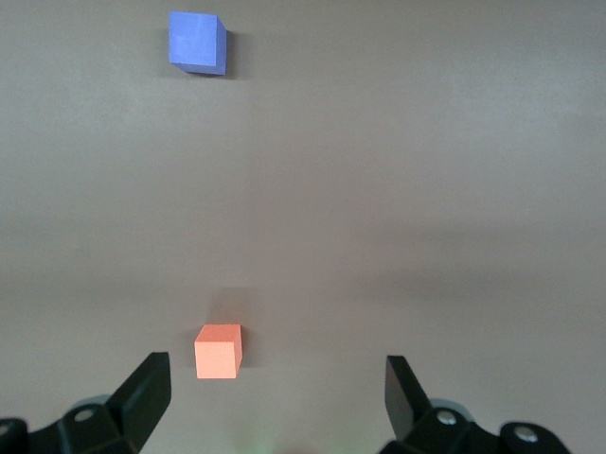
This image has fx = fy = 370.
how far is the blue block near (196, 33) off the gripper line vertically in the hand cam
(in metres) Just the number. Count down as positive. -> -0.269
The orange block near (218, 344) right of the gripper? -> no
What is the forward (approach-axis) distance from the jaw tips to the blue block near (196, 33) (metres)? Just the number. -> 0.327
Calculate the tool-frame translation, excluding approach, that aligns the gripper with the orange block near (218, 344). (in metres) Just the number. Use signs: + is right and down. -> (-0.118, 0.162)
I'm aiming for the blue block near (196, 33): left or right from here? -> left
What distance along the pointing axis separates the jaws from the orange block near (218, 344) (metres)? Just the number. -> 0.377
